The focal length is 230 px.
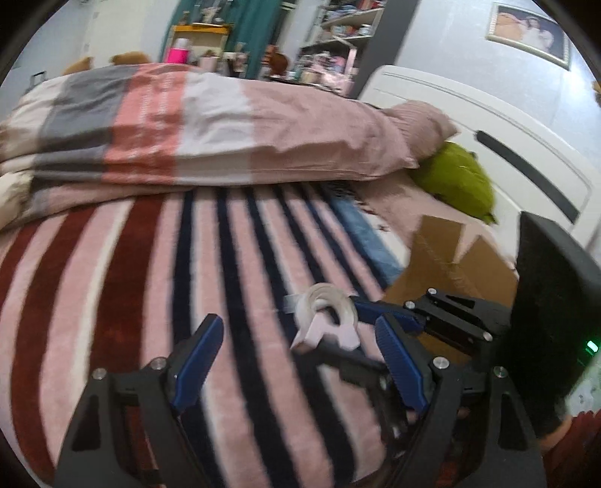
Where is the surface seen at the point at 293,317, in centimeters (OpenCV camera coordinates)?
(-0.9, 8.5, 30.0)

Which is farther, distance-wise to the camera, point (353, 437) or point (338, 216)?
point (338, 216)

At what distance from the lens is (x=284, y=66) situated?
5.505 ft

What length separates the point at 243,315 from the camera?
0.278m

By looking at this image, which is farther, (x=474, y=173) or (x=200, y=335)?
(x=474, y=173)

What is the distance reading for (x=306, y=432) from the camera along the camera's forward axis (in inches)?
7.45

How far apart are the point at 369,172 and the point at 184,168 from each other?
45.2cm

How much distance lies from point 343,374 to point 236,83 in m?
0.665

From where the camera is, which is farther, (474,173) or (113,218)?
(474,173)

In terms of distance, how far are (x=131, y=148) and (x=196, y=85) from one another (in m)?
0.239

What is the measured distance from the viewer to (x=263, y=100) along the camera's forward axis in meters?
0.473

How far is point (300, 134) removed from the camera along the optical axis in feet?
1.568

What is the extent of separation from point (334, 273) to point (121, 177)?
0.447 metres

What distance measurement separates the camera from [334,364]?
11.9 cm

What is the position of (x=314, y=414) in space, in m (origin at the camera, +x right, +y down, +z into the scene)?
(0.016, 0.175, 0.207)

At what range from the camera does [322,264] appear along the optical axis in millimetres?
396

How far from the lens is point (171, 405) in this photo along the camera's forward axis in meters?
0.056

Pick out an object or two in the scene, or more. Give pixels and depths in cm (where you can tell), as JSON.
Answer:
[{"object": "plush blanket", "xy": [124, 270], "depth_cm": 25.5}, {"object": "white headboard", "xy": [499, 127]}, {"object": "yellow shelf", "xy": [199, 30]}, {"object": "green cushion", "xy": [456, 184], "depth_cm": 58.3}, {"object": "folded duvet", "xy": [195, 127], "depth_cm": 39.1}]
